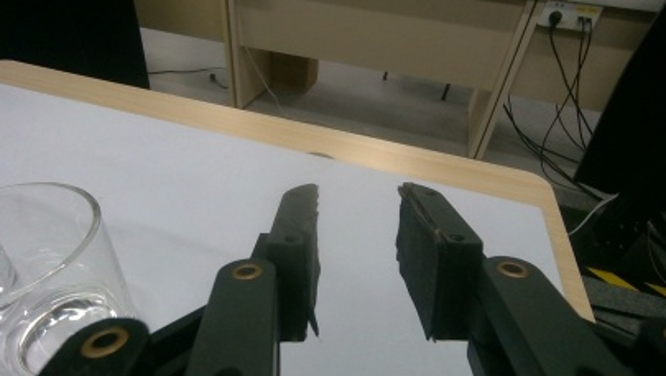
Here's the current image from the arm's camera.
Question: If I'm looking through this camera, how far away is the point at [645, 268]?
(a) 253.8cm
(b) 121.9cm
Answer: b

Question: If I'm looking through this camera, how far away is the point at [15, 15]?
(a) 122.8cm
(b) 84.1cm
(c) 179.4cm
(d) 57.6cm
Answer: a

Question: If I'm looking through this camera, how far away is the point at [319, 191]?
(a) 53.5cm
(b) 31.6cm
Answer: b

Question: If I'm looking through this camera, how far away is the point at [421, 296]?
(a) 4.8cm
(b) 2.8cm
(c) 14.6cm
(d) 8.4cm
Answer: d

